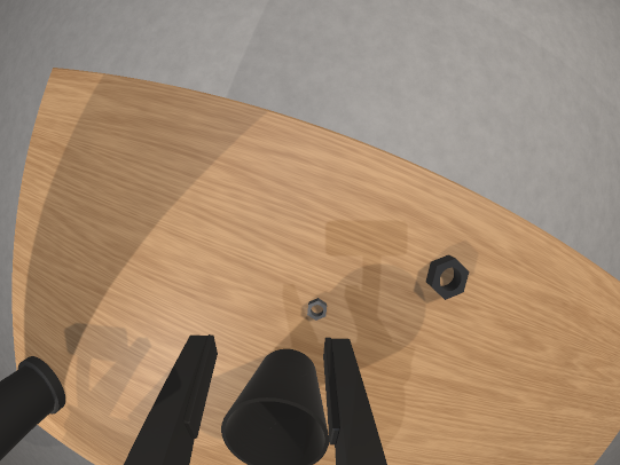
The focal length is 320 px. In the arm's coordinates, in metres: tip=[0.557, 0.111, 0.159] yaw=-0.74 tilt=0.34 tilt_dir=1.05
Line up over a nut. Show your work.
Nut: pixel (312, 313)
Going straight down, the gripper lands at: (298, 262)
Gap right in the image ≈ 0.013 m
Gap up in the image ≈ -0.044 m
Image right, in the arm's axes = (cos(yaw), sin(yaw)) = (cos(-0.74), sin(-0.74)) = (0.738, -0.674)
Image up, in the arm's axes = (-sin(yaw), cos(yaw)) = (0.674, 0.738)
Move = gap right * image right + gap up * image up = 0.013 * (0.738, -0.674) + (-0.044) * (0.674, 0.738) = (-0.020, -0.041) m
New position = tip + move = (0.557, 0.111) + (-0.020, -0.041) = (0.537, 0.070) m
Length of the move = sqrt((-0.020)^2 + (-0.041)^2) = 0.046 m
Lined up already (within 0.02 m)? 0.046 >= 0.02, so no
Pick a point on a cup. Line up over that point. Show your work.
Cup: pixel (279, 424)
Going straight down, the gripper lands at: (298, 262)
Gap right in the image ≈ -0.012 m
Gap up in the image ≈ -0.140 m
Image right, in the arm's axes = (cos(yaw), sin(yaw)) = (cos(-0.74), sin(-0.74)) = (0.738, -0.674)
Image up, in the arm's axes = (-sin(yaw), cos(yaw)) = (0.674, 0.738)
Move = gap right * image right + gap up * image up = -0.012 * (0.738, -0.674) + (-0.140) * (0.674, 0.738) = (-0.103, -0.095) m
New position = tip + move = (0.557, 0.111) + (-0.103, -0.095) = (0.454, 0.016) m
Length of the move = sqrt((-0.103)^2 + (-0.095)^2) = 0.140 m
Lined up already (within 0.02 m)? 0.140 >= 0.02, so no
